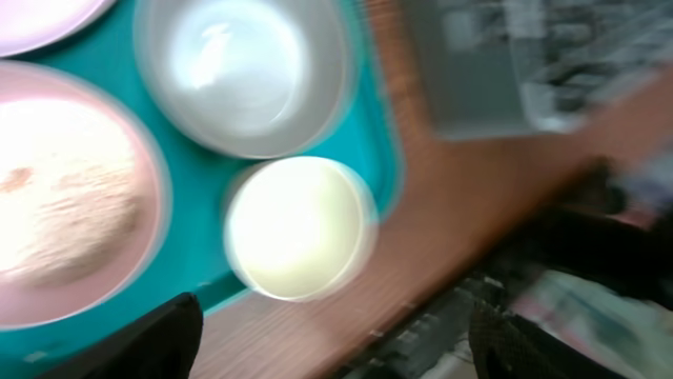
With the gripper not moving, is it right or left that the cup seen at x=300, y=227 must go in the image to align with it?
right

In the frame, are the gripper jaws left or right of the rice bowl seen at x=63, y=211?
right

